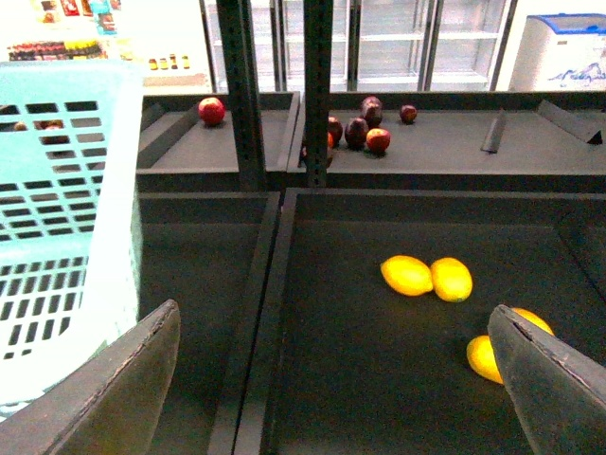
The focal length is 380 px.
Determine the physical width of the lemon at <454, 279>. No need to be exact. About 6 centimeters, judging by the image.
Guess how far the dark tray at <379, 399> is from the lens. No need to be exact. The dark tray at <379, 399> sits about 51 centimeters away.
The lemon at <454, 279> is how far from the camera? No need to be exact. About 64 centimeters.
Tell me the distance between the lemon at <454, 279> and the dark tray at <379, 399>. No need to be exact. I'd say 25 centimeters.
